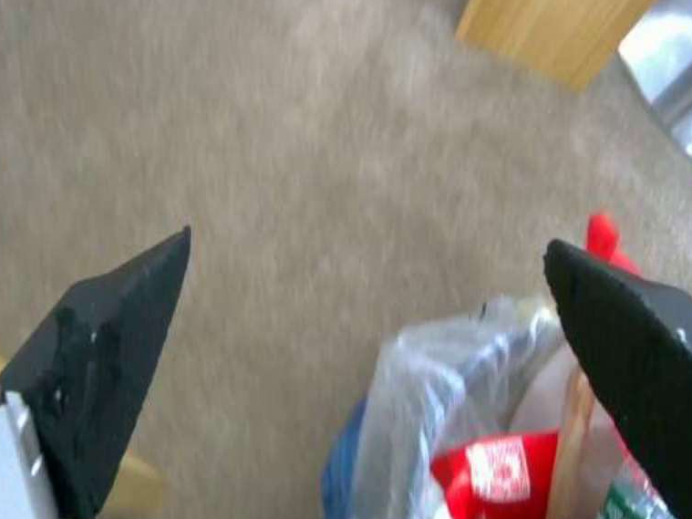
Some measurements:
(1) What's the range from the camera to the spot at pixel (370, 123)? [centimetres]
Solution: 64.0
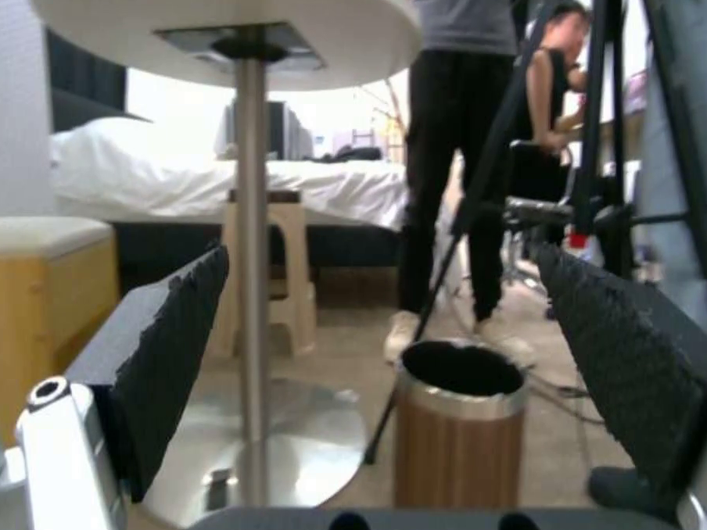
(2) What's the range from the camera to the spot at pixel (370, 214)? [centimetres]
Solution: 182.4
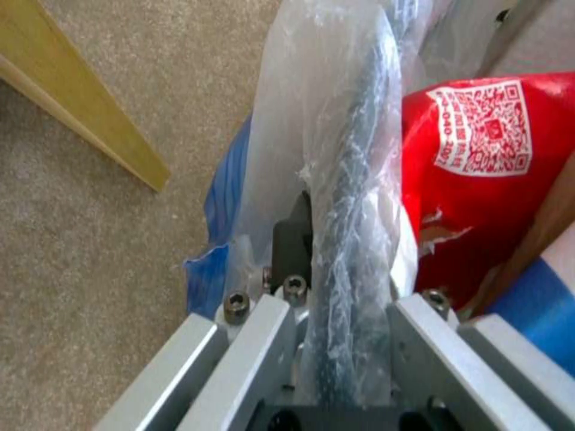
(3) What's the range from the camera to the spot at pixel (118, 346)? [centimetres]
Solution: 33.8
